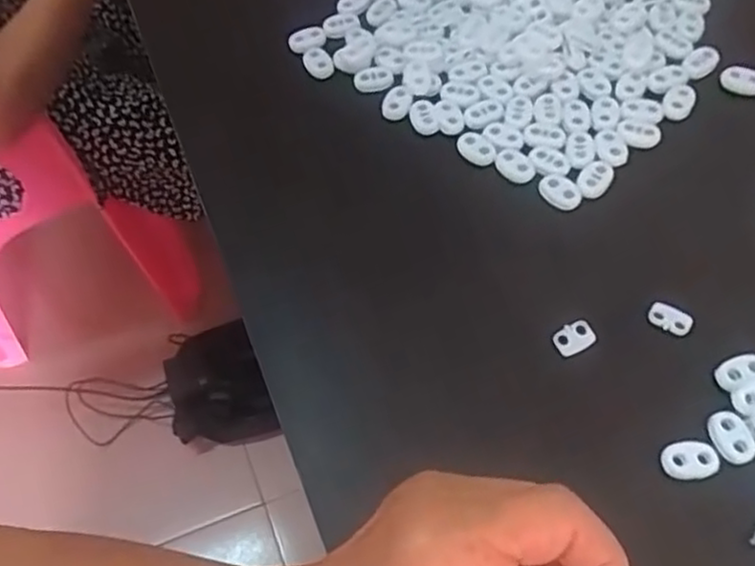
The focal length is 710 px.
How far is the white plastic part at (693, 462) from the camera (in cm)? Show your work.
Opposite edges: (660, 462), (720, 459)
Real size ≈ 2.5 cm
Size in the image = √((720 − 660)² + (462 − 459)²) = 60 px
Depth = focal length × real size / size in the image = 710 × 2.5 / 60 = 29.6 cm
